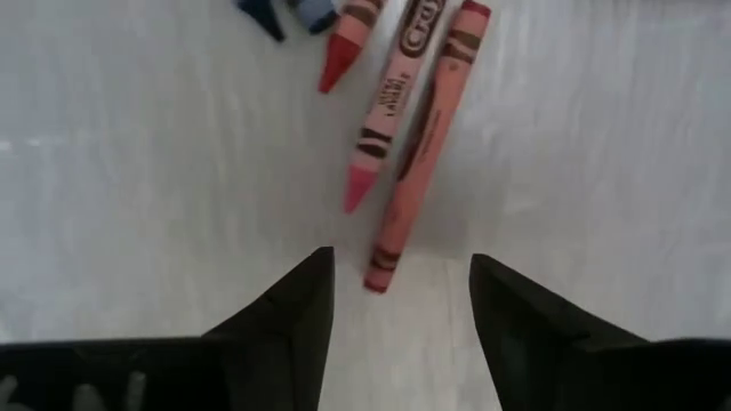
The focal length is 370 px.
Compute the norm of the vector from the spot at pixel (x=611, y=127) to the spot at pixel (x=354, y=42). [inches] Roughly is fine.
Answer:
Around 3 in
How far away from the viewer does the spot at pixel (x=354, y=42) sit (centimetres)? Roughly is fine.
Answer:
Around 9 cm
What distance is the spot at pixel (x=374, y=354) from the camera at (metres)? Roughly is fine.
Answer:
Around 0.11 m
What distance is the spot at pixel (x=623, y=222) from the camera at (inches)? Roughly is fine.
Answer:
Around 4 in
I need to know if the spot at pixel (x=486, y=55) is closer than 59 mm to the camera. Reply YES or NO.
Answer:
NO
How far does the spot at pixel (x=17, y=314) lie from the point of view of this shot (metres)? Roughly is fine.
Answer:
Around 0.10 m
